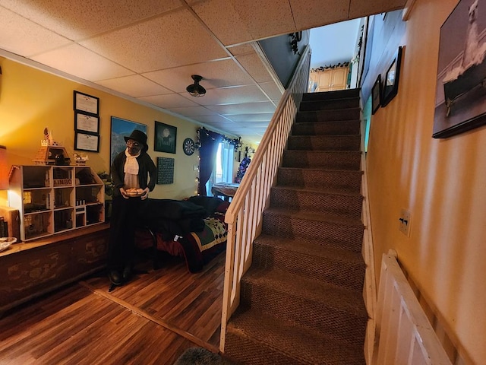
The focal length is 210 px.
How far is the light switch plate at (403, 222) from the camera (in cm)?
91.3
